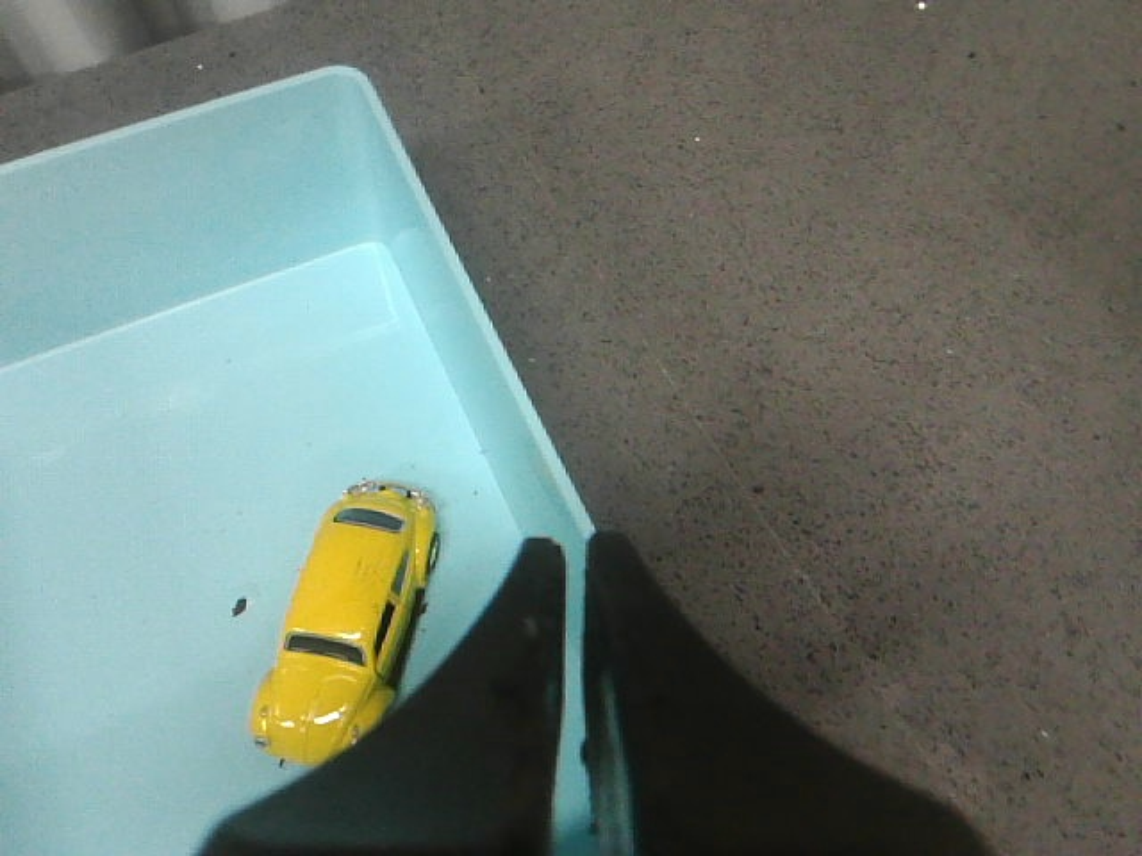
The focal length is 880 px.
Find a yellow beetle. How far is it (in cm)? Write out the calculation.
Location: (327, 691)
Edge pixels: (301, 761), (400, 486)
Apparent size = sqrt((400 - 301)^2 + (761 - 486)^2) = 292 px
Real size ≈ 10.5 cm
Depth = focal length * real size / apparent size = 880 * 10.5 / 292 = 31.6 cm
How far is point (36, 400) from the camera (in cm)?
38.4
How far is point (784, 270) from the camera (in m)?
0.436
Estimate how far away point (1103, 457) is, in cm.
39.6
